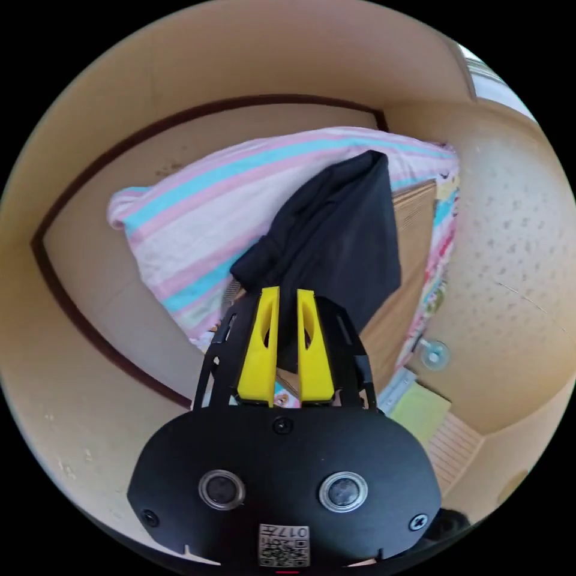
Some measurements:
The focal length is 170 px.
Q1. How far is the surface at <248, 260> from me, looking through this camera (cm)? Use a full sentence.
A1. From where the picture was taken, the surface at <248, 260> is about 22.9 cm away.

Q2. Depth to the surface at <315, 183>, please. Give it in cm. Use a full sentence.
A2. The distance from the camera to the surface at <315, 183> is 23.2 cm.

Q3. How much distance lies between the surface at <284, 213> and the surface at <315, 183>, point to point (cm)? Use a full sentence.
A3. The vector from the surface at <284, 213> to the surface at <315, 183> has a length of 7.5 cm.

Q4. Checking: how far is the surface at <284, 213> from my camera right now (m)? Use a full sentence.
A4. Seen from the camera, the surface at <284, 213> lies at a depth of 0.230 m.

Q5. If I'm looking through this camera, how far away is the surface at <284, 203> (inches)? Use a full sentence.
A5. The estimated depth of the surface at <284, 203> from the camera is 9.1 in.

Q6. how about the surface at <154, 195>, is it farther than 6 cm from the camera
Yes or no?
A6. Yes.

